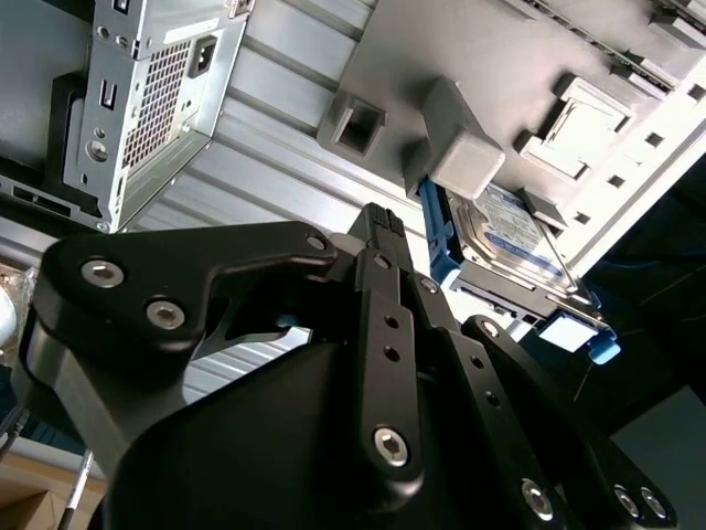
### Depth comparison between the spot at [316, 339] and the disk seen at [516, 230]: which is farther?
The disk seen at [516, 230]

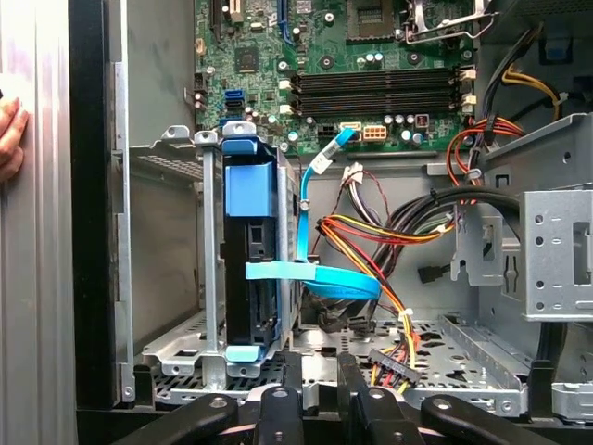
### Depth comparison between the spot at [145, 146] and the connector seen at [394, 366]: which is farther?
The spot at [145, 146]

